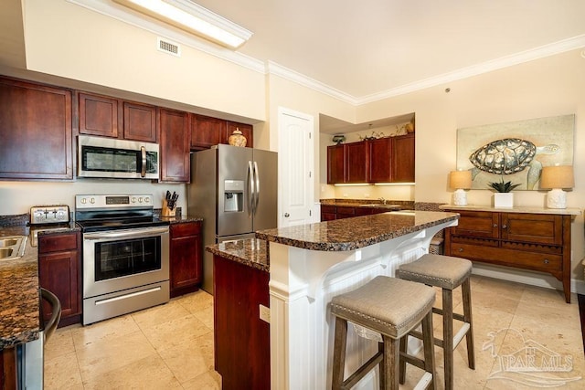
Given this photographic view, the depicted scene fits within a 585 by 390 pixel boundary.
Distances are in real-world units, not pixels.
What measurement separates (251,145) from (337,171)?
2.47 m

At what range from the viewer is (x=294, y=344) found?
1.17 m

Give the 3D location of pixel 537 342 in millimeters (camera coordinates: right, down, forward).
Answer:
(1988, 1197, 2186)

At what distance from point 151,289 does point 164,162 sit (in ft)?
4.66

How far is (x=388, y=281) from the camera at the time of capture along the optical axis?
4.60 ft

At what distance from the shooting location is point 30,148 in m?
2.40

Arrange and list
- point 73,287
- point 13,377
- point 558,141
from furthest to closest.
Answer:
point 558,141 → point 73,287 → point 13,377

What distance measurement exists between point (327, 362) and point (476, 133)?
151 inches

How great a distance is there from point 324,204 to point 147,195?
11.4 ft

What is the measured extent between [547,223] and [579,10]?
6.99 ft

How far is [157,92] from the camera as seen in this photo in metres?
2.87

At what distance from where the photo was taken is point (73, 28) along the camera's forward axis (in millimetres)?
2391

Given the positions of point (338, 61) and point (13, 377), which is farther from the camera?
point (338, 61)

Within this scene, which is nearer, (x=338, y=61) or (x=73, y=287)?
(x=73, y=287)

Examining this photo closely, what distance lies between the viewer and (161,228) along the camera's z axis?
9.41 ft

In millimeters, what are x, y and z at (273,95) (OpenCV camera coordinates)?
(-267, -1418, 3826)

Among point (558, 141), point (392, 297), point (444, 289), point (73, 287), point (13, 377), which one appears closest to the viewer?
point (13, 377)

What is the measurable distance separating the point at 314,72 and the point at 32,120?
3.31 m

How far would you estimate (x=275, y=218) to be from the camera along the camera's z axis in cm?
365

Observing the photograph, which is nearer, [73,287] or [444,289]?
[444,289]

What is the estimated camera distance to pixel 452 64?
3730 millimetres

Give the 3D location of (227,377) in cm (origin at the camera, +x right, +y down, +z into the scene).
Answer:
(-38, 106, 156)

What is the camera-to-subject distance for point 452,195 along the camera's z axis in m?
4.06
